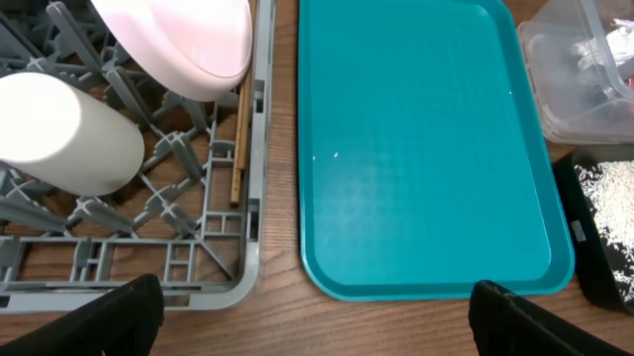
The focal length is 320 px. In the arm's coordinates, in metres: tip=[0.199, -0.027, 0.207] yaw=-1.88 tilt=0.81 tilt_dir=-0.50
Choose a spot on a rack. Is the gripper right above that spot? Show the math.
Rack: pixel (248, 267)
Going straight down, the gripper lands at: (270, 290)
Offset right in the picture ≈ -0.021 m
Offset up in the picture ≈ 0.014 m
Picture right, in the arm's axes = (cos(yaw), sin(yaw)) = (cos(-1.88), sin(-1.88)) = (-0.304, -0.953)
Picture up, in the arm's axes = (-sin(yaw), cos(yaw)) = (0.953, -0.304)
Move = offset right × picture right + offset up × picture up = -0.021 × (-0.304, -0.953) + 0.014 × (0.953, -0.304) = (0.020, 0.016) m
Target = tip + move = (0.199, -0.027) + (0.020, 0.016) = (0.219, -0.011) m
Distance to move = √(0.020² + 0.016²) = 0.026 m
Lined up (within 0.02 m)? 0.026 ≥ 0.02, so no
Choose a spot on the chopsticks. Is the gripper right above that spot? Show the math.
Chopsticks: pixel (240, 129)
Going straight down, the gripper lands at: (270, 290)
Offset right in the picture ≈ -0.039 m
Offset up in the picture ≈ 0.149 m
Picture right, in the arm's axes = (cos(yaw), sin(yaw)) = (cos(-1.88), sin(-1.88)) = (-0.304, -0.953)
Picture up, in the arm's axes = (-sin(yaw), cos(yaw)) = (0.953, -0.304)
Move = offset right × picture right + offset up × picture up = -0.039 × (-0.304, -0.953) + 0.149 × (0.953, -0.304) = (0.154, -0.008) m
Target = tip + move = (0.199, -0.027) + (0.154, -0.008) = (0.353, -0.035) m
Distance to move = √(0.154² + (-0.008)²) = 0.154 m
Lined up (within 0.02 m)? 0.154 ≥ 0.02, so no
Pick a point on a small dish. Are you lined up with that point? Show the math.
Small dish: pixel (203, 44)
Going straight down, the gripper lands at: (270, 290)
Offset right in the picture ≈ -0.068 m
Offset up in the picture ≈ 0.179 m
Picture right, in the arm's axes = (cos(yaw), sin(yaw)) = (cos(-1.88), sin(-1.88)) = (-0.304, -0.953)
Picture up, in the arm's axes = (-sin(yaw), cos(yaw)) = (0.953, -0.304)
Move = offset right × picture right + offset up × picture up = -0.068 × (-0.304, -0.953) + 0.179 × (0.953, -0.304) = (0.191, 0.010) m
Target = tip + move = (0.199, -0.027) + (0.191, 0.010) = (0.390, -0.017) m
Distance to move = √(0.191² + 0.010²) = 0.191 m
Lined up (within 0.02 m)? 0.191 ≥ 0.02, so no
